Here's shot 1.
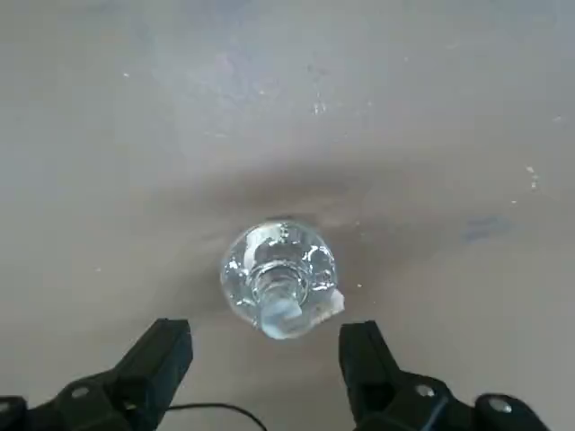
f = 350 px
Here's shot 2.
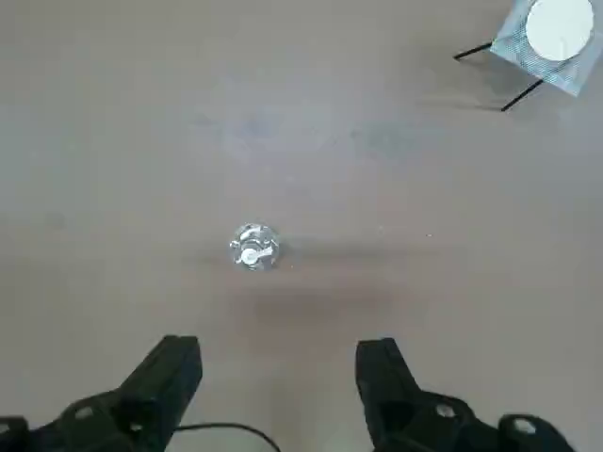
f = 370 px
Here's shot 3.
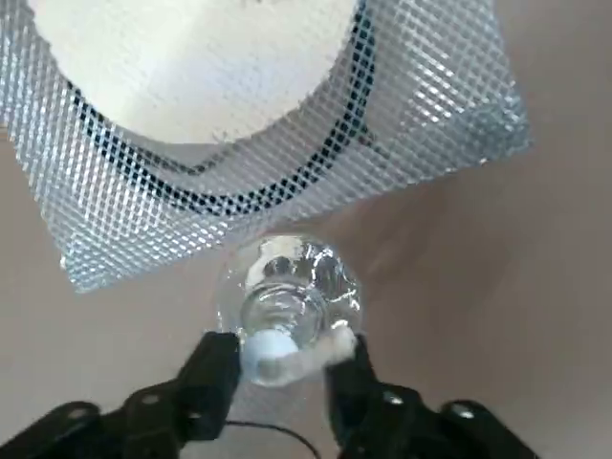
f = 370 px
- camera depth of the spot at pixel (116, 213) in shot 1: 26.3 centimeters
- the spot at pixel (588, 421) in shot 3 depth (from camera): 23.6 centimeters
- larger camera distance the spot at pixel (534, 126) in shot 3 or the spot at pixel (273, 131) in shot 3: the spot at pixel (534, 126) in shot 3
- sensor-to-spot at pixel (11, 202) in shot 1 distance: 25.8 centimeters
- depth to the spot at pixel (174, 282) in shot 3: 24.1 centimeters
